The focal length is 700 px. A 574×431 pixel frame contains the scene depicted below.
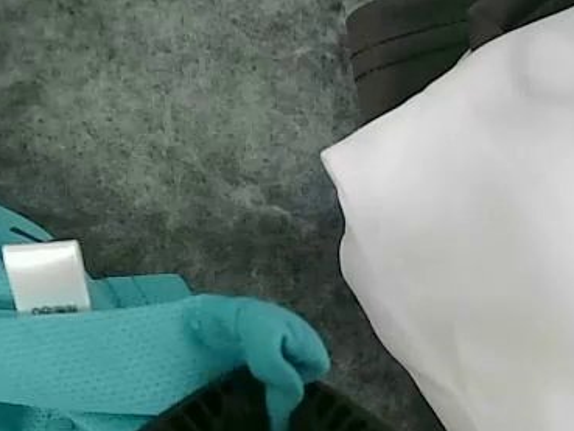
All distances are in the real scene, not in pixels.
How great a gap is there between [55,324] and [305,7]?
121mm

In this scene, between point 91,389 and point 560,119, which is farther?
point 560,119

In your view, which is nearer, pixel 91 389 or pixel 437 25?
pixel 91 389

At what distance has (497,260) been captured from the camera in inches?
6.69

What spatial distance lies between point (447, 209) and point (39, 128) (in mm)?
112

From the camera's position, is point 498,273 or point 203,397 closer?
point 203,397

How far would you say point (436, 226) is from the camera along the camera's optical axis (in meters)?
0.171

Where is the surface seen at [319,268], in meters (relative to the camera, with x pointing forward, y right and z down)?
(0.199, 0.009, 0.015)

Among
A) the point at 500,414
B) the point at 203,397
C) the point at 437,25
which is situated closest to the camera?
the point at 203,397

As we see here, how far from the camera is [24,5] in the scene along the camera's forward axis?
20.2 cm

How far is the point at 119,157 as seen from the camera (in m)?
0.199

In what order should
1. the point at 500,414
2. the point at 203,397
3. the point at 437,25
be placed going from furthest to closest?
the point at 437,25, the point at 500,414, the point at 203,397

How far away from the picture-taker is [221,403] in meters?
0.122

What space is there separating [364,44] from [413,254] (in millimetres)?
68

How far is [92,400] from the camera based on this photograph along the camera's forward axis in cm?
13.5

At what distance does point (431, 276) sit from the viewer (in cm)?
16.9

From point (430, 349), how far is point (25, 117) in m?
0.125

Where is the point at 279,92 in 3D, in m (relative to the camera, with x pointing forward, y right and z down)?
(0.205, -0.002, -0.035)

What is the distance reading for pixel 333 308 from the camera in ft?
0.649

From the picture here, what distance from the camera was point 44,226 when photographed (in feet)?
0.638

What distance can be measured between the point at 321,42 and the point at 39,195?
0.090 metres

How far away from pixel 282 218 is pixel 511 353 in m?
0.072

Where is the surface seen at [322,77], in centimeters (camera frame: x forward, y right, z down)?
(20.7, 1.0, -4.0)
